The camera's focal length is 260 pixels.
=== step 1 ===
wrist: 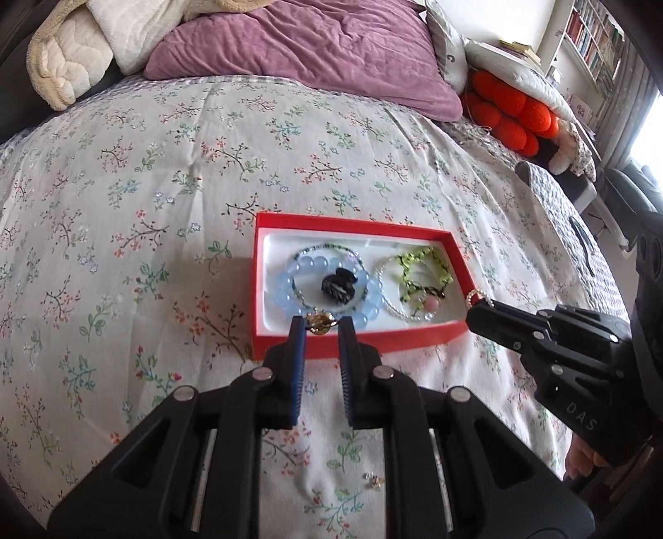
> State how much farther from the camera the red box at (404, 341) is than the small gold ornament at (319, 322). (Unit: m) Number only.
0.044
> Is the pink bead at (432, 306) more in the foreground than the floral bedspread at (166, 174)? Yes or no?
yes
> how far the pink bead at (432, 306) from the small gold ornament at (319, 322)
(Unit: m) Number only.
0.109
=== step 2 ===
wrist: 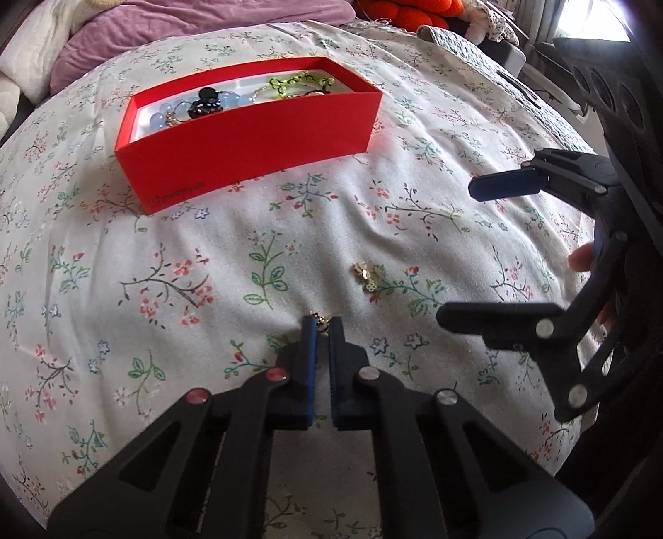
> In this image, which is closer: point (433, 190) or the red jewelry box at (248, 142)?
red jewelry box at (248, 142)
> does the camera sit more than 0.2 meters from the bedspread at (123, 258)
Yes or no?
no
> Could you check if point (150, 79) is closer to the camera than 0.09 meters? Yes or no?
no
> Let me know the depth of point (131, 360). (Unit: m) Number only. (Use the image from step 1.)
0.135
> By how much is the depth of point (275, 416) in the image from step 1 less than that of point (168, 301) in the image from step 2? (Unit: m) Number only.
0.047
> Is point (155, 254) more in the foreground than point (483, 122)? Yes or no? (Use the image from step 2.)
yes
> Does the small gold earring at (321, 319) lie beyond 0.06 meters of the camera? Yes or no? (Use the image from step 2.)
yes
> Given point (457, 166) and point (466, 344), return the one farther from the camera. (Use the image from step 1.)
point (457, 166)
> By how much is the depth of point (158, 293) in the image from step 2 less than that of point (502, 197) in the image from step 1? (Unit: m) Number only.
0.273
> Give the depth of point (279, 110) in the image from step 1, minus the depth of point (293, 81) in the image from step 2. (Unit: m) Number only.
0.136
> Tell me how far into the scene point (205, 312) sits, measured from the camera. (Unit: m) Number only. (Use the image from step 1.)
0.176
